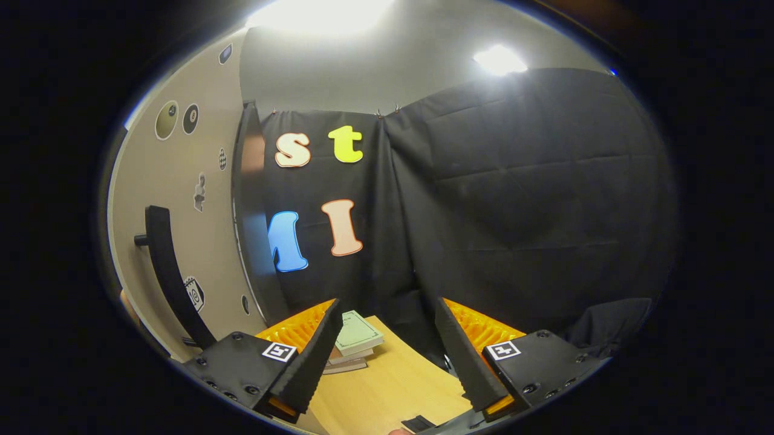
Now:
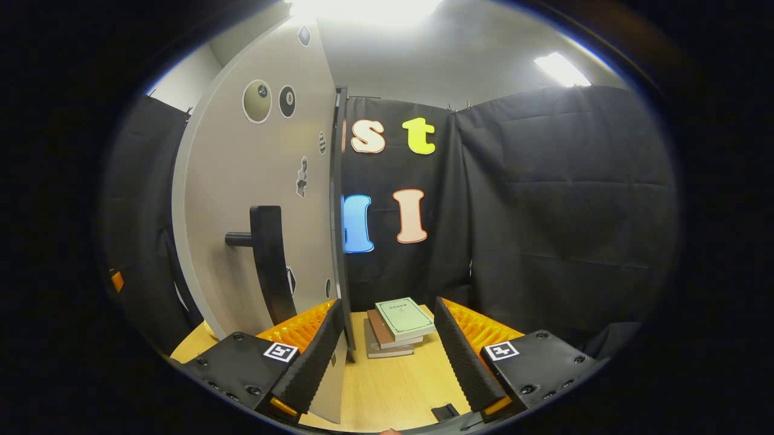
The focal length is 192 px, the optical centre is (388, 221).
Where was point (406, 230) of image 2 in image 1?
[339, 242]
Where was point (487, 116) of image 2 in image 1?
[414, 116]
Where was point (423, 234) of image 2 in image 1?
[358, 245]
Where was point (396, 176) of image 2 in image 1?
[324, 188]
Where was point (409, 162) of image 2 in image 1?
[337, 172]
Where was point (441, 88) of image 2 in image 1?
[370, 94]
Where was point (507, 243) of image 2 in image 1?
[447, 242]
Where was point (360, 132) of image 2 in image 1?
[284, 146]
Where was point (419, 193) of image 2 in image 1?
[349, 203]
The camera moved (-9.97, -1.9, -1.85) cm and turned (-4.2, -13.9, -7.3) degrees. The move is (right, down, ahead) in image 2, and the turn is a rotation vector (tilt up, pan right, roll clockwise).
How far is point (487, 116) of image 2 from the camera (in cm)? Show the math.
Same point in image 1: (414, 116)
Lens distortion: too large to triangulate
Depth: about 73.8 cm
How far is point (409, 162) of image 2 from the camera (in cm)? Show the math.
Same point in image 1: (337, 172)
Lens distortion: too large to triangulate
Depth: about 87.6 cm
